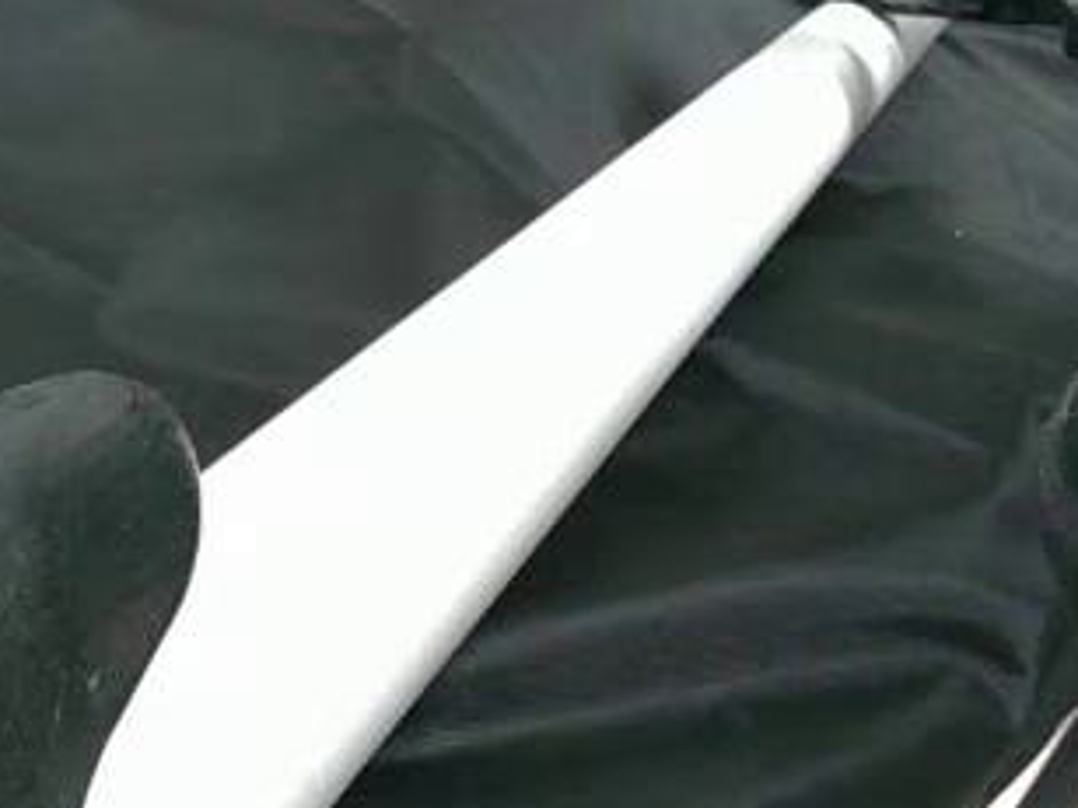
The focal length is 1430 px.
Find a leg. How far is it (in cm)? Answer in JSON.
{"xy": [516, 358], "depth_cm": 18.4}
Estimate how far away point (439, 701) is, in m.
0.180
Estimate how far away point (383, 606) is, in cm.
15.1
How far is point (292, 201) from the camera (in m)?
0.255
